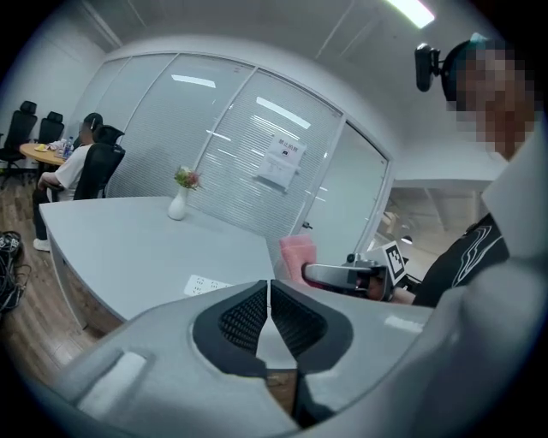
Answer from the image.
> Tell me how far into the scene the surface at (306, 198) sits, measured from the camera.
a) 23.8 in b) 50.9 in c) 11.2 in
b) 50.9 in
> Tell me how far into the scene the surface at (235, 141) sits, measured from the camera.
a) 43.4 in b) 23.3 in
a) 43.4 in
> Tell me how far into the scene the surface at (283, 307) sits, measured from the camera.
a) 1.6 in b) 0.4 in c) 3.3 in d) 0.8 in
c) 3.3 in
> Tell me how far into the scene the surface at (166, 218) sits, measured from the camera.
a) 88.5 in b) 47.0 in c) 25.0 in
c) 25.0 in
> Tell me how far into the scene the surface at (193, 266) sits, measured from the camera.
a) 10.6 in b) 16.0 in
b) 16.0 in
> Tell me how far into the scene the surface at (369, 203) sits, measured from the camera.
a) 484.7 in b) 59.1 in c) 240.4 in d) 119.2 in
b) 59.1 in
